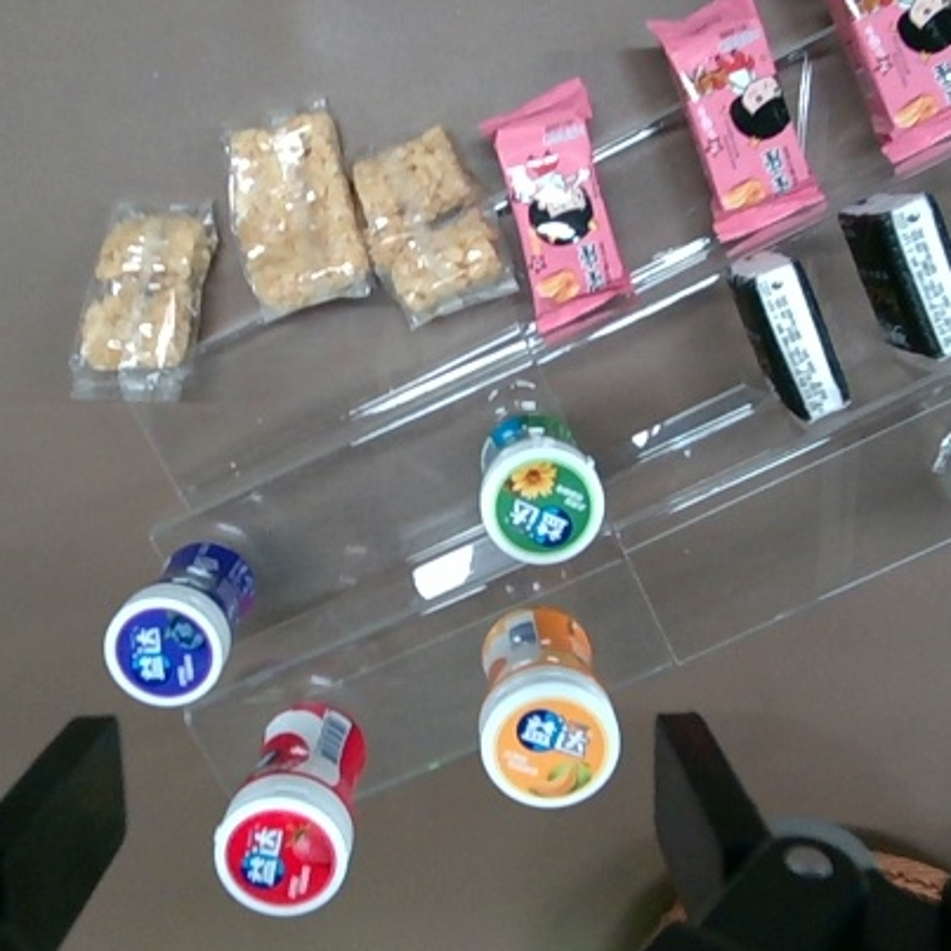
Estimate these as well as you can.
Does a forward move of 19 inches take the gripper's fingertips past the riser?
yes

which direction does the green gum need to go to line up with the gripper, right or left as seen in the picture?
left

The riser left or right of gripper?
right

